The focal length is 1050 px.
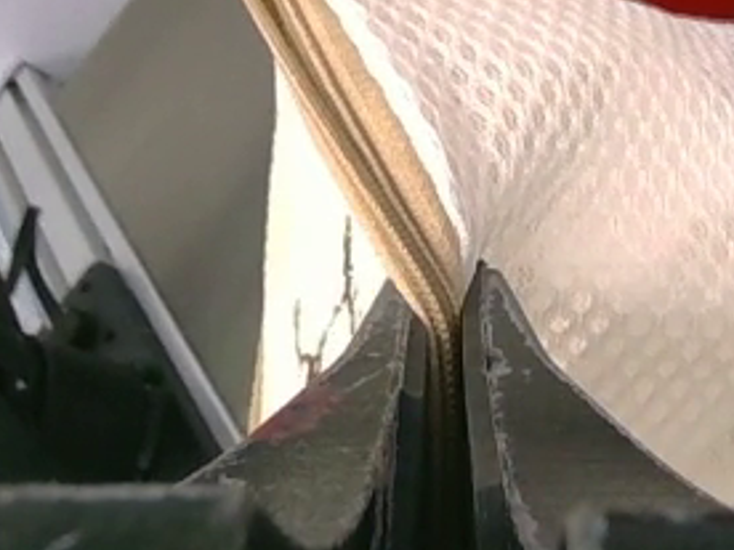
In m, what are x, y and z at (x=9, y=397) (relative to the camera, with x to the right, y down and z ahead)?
(-0.123, 0.041, 0.384)

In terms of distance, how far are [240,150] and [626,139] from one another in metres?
0.360

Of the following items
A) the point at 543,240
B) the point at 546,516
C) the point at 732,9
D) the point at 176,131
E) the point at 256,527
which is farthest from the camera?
the point at 176,131

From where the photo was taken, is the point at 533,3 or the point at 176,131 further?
the point at 176,131

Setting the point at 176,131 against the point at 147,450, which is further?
the point at 176,131

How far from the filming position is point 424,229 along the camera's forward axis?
13.4cm

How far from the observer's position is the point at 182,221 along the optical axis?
0.515 meters

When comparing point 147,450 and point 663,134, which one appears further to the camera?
point 147,450

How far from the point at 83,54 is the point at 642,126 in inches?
23.03

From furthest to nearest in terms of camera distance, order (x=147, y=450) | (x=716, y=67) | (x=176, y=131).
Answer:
(x=176, y=131)
(x=147, y=450)
(x=716, y=67)

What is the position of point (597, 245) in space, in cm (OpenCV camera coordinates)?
(3.4, -0.4, 15.4)

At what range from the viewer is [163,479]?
0.443 metres

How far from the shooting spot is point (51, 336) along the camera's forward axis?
0.523m

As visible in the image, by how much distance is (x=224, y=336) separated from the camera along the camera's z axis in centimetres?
46.7

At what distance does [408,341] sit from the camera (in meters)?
0.113

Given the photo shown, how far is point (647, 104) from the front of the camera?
0.540 feet

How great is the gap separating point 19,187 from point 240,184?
0.190 metres

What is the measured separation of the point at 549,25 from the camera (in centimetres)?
16.5

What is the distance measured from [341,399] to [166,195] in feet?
1.467

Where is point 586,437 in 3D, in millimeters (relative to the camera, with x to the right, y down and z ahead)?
(18, 13, 88)

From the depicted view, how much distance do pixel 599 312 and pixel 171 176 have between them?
16.03 inches

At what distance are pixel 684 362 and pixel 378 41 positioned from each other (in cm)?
6.6

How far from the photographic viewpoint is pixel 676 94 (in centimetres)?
16.7
